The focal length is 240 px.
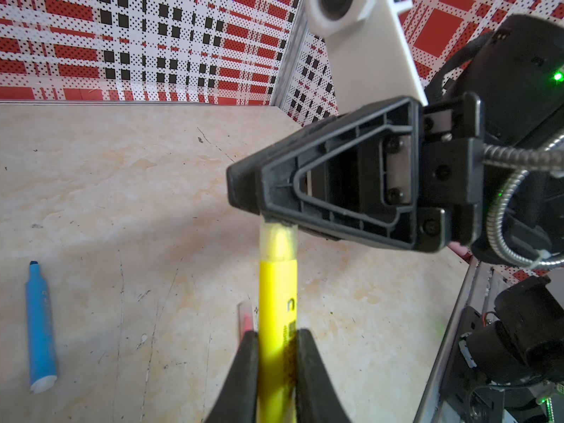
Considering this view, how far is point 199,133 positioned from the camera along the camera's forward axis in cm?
53.5

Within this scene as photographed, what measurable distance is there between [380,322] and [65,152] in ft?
1.77

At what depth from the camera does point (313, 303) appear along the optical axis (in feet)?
1.11

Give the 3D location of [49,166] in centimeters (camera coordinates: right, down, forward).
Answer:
(-33.7, -6.1, 33.2)

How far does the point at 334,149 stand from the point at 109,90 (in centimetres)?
65.0

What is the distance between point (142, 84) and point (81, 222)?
1.386 feet

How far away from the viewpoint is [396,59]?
12.3 cm

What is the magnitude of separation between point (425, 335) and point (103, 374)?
0.41 meters

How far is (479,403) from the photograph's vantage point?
1.012ft

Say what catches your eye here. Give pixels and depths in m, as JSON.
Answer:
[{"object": "yellow pen", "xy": [277, 293], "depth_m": 0.085}]

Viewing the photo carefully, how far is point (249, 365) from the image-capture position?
0.07 m

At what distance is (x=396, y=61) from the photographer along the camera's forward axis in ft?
0.41

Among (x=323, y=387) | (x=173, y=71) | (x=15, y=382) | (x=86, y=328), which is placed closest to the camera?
(x=323, y=387)

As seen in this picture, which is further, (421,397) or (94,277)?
(421,397)

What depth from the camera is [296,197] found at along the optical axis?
0.09 m

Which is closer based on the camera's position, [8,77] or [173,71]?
[8,77]

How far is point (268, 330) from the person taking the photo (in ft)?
0.28

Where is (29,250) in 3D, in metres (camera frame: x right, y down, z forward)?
(-0.276, 0.040, 0.251)
